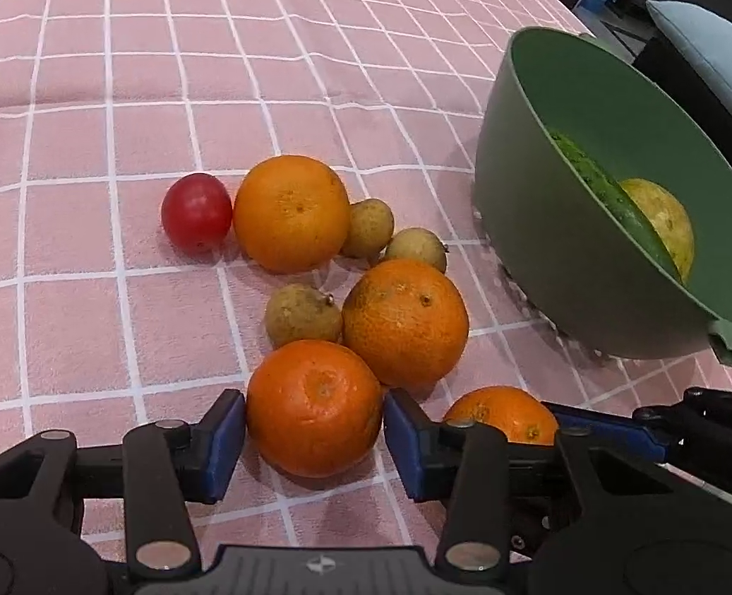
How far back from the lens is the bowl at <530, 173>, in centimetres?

about 20.0 cm

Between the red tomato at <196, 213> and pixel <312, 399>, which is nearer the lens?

pixel <312, 399>

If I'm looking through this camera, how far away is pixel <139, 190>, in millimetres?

about 198 mm

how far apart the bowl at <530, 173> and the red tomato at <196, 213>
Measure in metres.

about 0.130 m

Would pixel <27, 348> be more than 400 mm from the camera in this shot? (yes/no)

no

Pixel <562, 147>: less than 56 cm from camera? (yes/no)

yes

